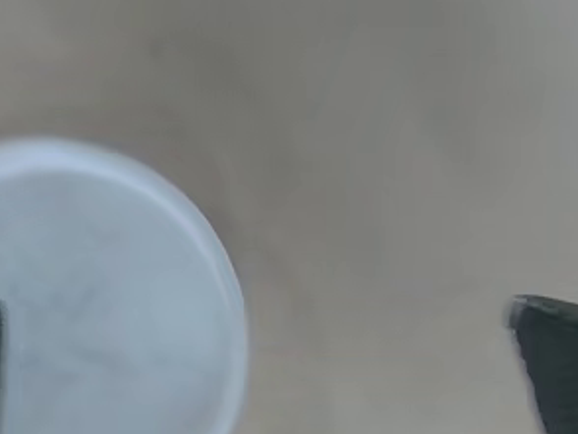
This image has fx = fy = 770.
How far is it from point x=282, y=167 over to point x=130, y=433, in cm? Number only.
5.3
i need the depth for point x=10, y=209
(Unit: cm) Number only.
12.9
Distance from camera to point x=236, y=169: does it exceed 23cm?
No
